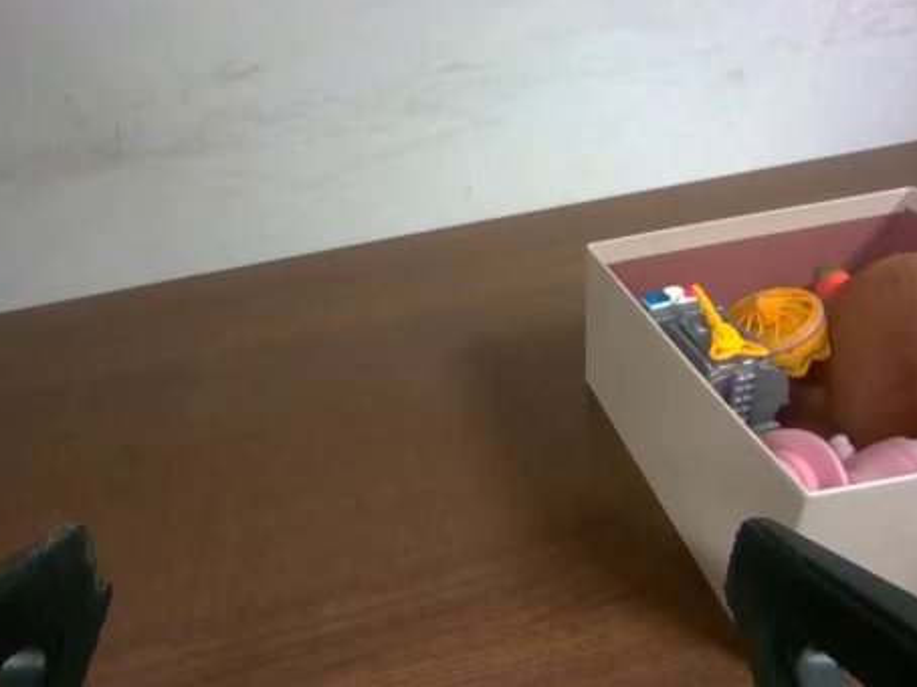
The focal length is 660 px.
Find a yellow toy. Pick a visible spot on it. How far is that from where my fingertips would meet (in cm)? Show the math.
Where the fingertips would meet: at (415, 557), depth ≈ 9.5 cm
Yellow toy: at (776, 314), depth ≈ 33.1 cm
Ahead = object depth - fingertip depth = 33.1 - 9.5 = 23.6 cm
Right of the fingertips ≈ 18.1 cm
Down from the fingertips ≈ -3.9 cm
Total distance = sqrt(ahead^2 + right^2 + down^2) = sqrt(23.6^2 + 18.1^2 + (-3.9)^2) = 30.0 cm
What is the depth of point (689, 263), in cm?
37.0
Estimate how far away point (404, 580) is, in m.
0.298
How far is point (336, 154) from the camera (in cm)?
58.7
